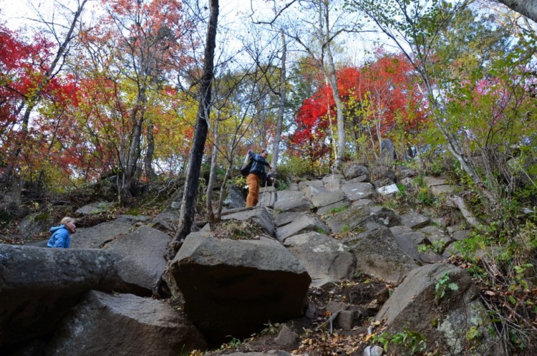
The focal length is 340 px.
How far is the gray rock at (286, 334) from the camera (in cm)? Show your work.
Edge pixels: (291, 328), (281, 347)
True span ≈ 26.1 cm
Apparent span = sqrt((291 - 281)^2 + (347 - 328)^2) = 21 px
Distance = focal length * true span / apparent span = 340 * 26.1 / 21 = 422.6 cm
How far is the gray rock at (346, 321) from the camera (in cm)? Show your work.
Edge pixels: (345, 310), (345, 330)
True span ≈ 26.9 cm
Apparent span = 330 - 310 = 20 px
Distance = focal length * true span / apparent span = 340 * 26.9 / 20 = 457.3 cm
